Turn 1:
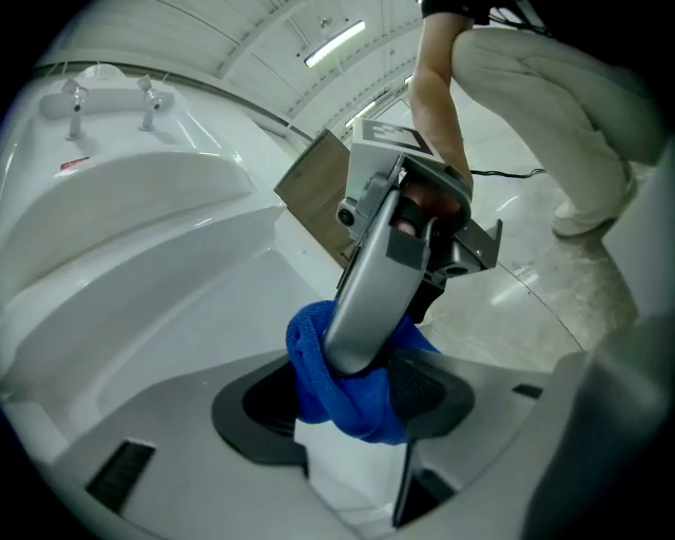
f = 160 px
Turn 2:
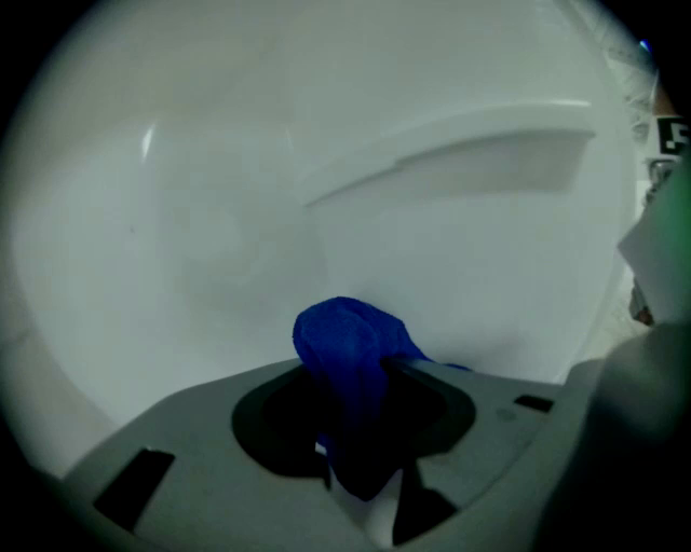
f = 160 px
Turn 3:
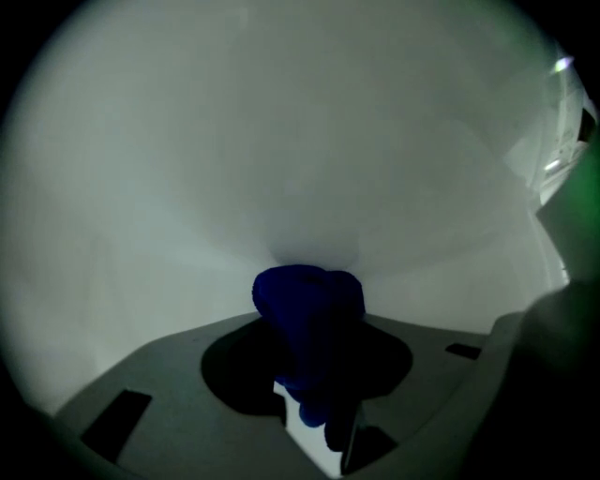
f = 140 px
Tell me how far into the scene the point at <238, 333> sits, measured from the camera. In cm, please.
It's 5.9 centimeters away.
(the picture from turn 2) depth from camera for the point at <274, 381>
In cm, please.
About 5.9 centimeters from the camera.
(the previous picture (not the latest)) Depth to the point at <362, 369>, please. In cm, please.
I'd estimate 7.8 centimeters.
